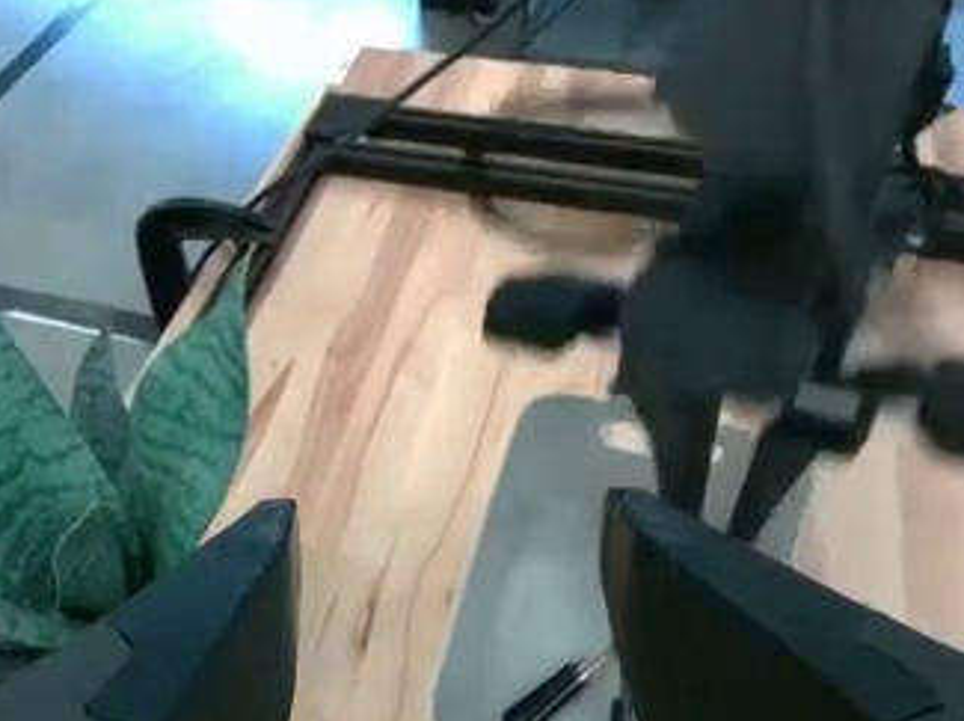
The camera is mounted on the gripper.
Is the gripper more to the left than the pen seen at column 562, row 686 is? Reply YES or NO. YES.
gripper pushed 200 mm where it points... still short of the pen seen at column 562, row 686? Reply YES or NO. YES.
In the end effector's frame, where vertically is the pen seen at column 562, row 686 compared with the gripper's line of pointing? Down: 233 mm.
